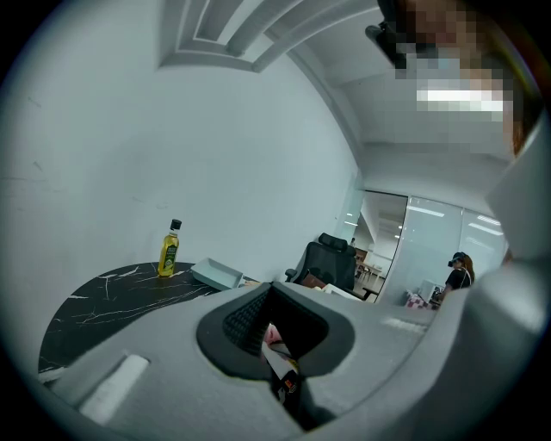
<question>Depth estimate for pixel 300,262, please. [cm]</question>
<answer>Estimated at 146.7 cm.</answer>
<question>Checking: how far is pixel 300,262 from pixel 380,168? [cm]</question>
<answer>Roughly 267.8 cm.</answer>
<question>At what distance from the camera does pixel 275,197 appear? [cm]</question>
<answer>Estimated at 101.6 cm.</answer>
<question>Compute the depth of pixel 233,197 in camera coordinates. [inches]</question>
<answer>Looks like 31.8 in.</answer>
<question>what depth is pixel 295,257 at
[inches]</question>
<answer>Roughly 54.8 in.</answer>
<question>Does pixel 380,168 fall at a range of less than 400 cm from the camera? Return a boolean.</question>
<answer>true</answer>
